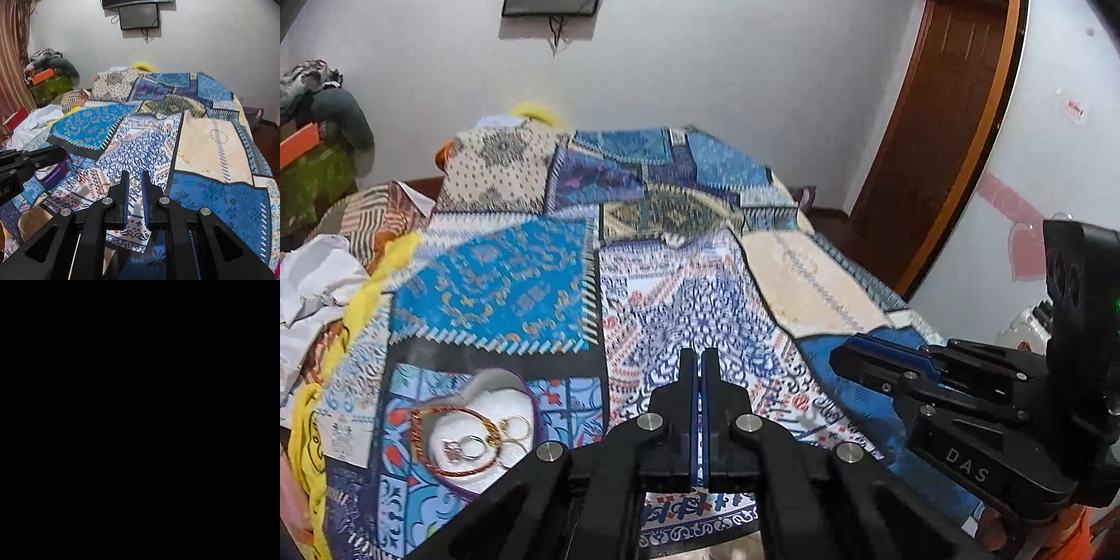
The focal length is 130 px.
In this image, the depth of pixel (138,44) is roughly 1.157 m.
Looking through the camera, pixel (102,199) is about 0.075 m away.
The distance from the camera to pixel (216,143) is 0.268 m.
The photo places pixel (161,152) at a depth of 0.232 m.
